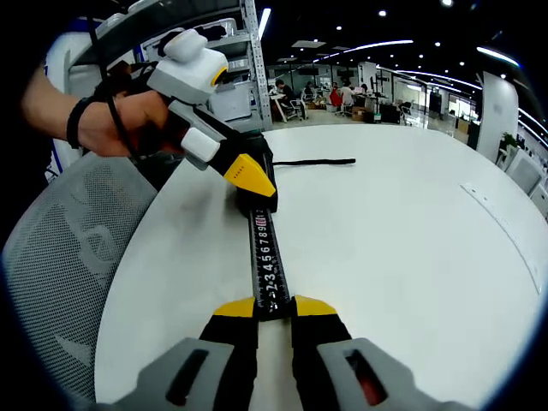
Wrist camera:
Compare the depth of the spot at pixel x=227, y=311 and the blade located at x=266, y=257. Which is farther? The blade located at x=266, y=257.
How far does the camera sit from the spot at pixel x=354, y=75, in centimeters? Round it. ~439 cm.
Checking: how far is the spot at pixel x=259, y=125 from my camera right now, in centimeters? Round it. ~96 cm.
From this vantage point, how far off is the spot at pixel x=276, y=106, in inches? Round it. ~150 in.
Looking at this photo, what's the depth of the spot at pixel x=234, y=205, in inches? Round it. ~9 in.
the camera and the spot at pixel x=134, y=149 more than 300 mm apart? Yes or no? No.
